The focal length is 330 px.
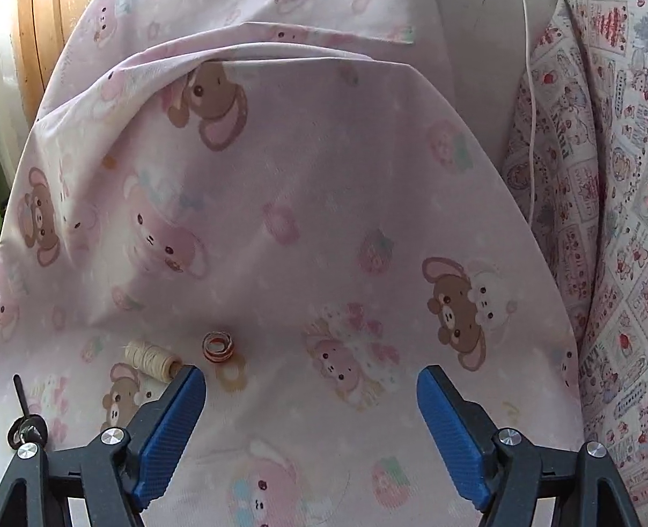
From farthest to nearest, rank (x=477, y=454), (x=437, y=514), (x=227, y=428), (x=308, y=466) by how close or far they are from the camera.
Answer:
(x=227, y=428)
(x=308, y=466)
(x=437, y=514)
(x=477, y=454)

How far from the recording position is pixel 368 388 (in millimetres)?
211

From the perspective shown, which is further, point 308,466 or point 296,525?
point 308,466

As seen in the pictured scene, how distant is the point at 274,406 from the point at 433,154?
0.622 ft

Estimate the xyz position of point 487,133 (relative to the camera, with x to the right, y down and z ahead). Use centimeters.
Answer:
(18.1, -14.5, 31.2)

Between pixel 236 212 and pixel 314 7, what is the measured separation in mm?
223

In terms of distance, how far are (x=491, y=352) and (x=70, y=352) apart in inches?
14.49

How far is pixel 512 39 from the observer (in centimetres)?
25.0

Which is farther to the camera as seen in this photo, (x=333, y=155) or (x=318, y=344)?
(x=318, y=344)

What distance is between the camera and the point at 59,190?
0.197 m

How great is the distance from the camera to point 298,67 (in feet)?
0.464

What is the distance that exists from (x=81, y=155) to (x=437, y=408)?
0.782ft

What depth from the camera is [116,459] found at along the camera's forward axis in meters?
0.058

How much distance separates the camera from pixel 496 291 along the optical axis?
21.8cm

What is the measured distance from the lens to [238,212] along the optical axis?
18.7 centimetres

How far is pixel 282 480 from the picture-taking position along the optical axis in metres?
0.160

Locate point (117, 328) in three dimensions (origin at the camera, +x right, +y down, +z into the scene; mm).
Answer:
(-186, 56, 250)

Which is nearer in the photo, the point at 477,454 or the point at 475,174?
the point at 477,454

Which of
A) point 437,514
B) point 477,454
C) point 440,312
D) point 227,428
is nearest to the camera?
point 477,454

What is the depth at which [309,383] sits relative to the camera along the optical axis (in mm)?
217

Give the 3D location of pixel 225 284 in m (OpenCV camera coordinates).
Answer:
(-0.069, 0.014, 0.222)

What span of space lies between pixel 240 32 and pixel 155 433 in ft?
0.809
